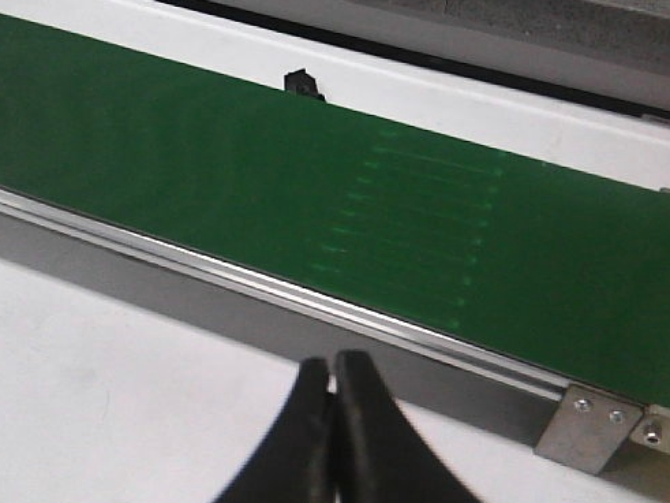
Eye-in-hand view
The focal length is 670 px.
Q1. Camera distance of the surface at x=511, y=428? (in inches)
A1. Close to 14.5in.

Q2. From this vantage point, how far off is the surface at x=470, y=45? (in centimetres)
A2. It's roughly 56.5cm from the lens.

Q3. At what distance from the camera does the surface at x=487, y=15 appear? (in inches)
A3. 20.8in from the camera.

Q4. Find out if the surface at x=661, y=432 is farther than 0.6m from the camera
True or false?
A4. false

